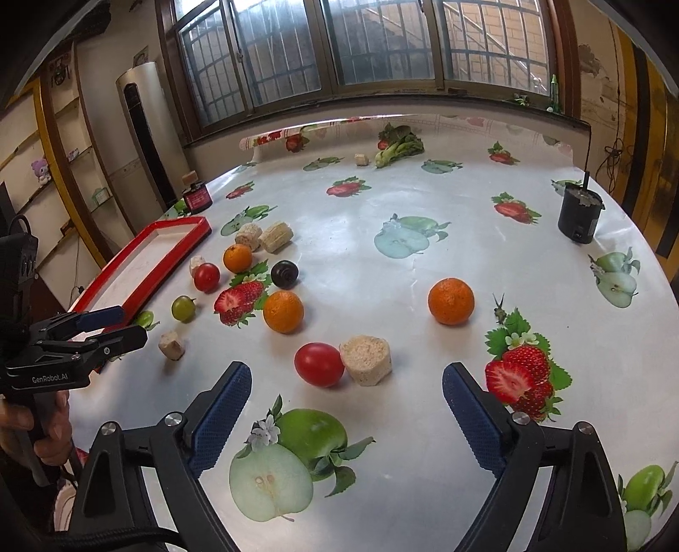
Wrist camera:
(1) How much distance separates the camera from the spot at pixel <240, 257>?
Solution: about 27.4 centimetres
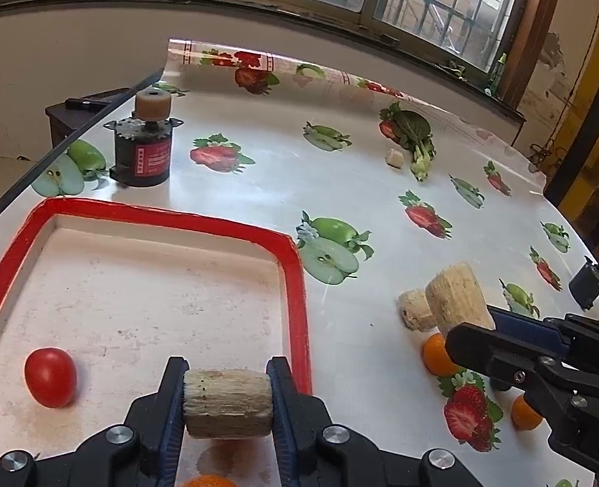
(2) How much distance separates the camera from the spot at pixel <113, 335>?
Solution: about 19.5 centimetres
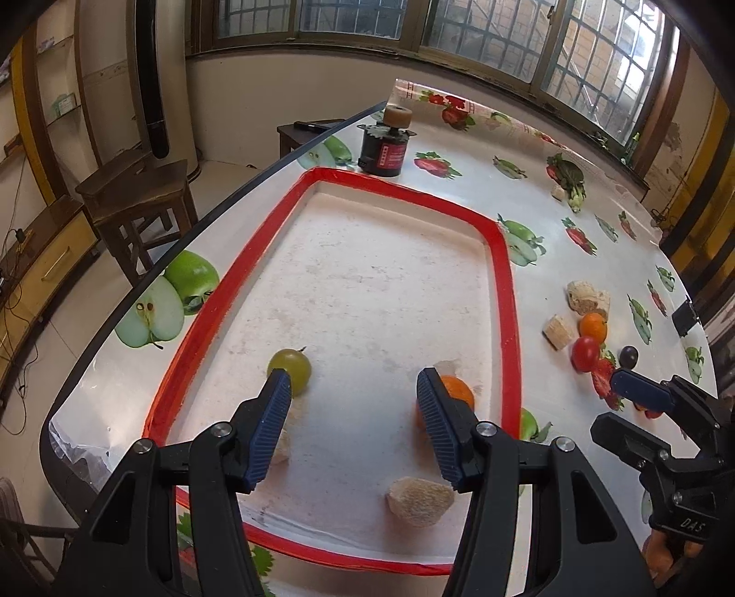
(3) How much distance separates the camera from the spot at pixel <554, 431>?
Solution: about 16.5 centimetres
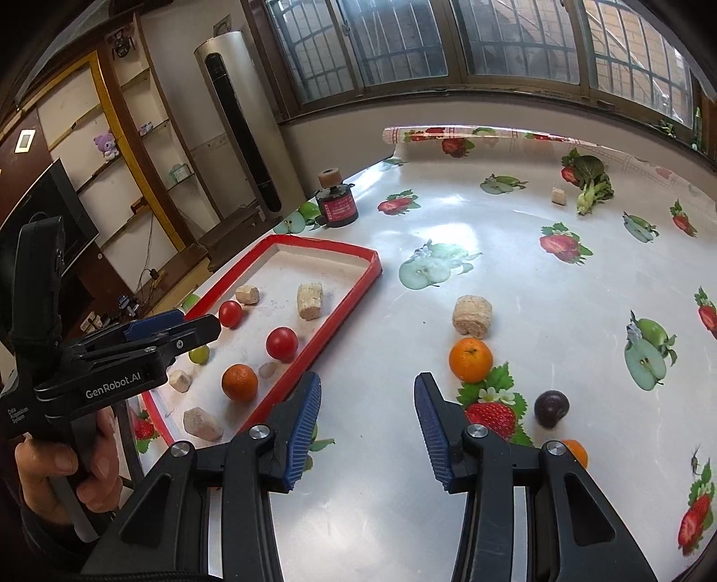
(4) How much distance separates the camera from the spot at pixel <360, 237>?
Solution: about 39.0 centimetres
